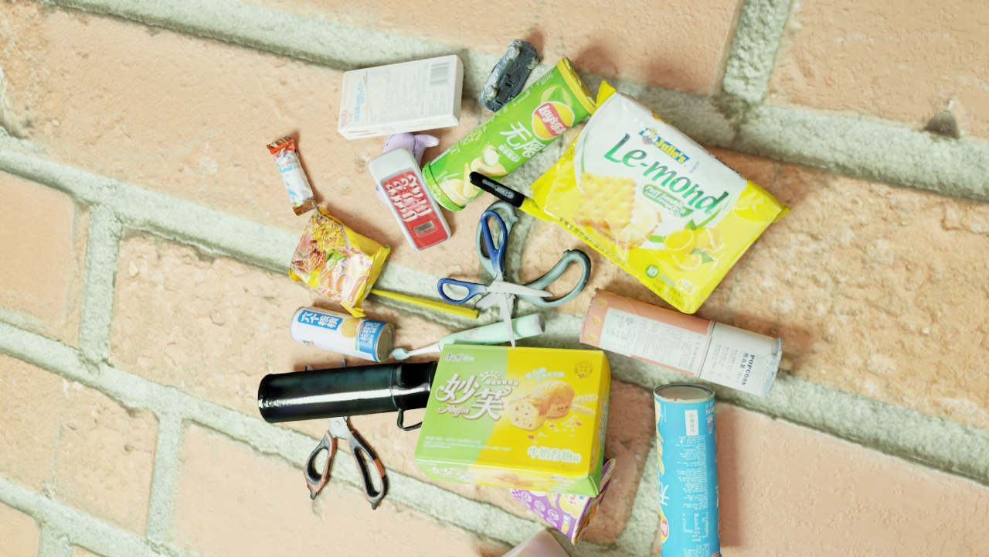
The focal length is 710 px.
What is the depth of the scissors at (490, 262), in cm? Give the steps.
Edge pixels: (476, 225), (580, 292)
True size across the line of sight ≈ 15.3 cm
Apparent size = √((580 − 476)² + (292 − 225)²) = 124 px
Distance = focal length × true size / apparent size = 710 × 15.3 / 124 = 87.6 cm
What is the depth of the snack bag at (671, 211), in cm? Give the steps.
Edge pixels: (569, 147), (736, 263)
True size across the line of sight ≈ 22.5 cm
Apparent size = √((736 − 569)² + (263 − 147)²) = 203 px
Distance = focal length × true size / apparent size = 710 × 22.5 / 203 = 78.7 cm
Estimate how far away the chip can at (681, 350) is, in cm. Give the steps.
Edge pixels: (586, 311), (778, 370)
True size across the line of sight ≈ 22.9 cm
Apparent size = √((778 − 586)² + (370 − 311)²) = 201 px
Distance = focal length × true size / apparent size = 710 × 22.9 / 201 = 80.9 cm
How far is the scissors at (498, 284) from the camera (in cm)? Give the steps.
Edge pixels: (437, 285), (516, 340)
True size across the line of sight ≈ 11.8 cm
Apparent size = √((516 − 437)² + (340 − 285)²) = 96 px
Distance = focal length × true size / apparent size = 710 × 11.8 / 96 = 87.3 cm
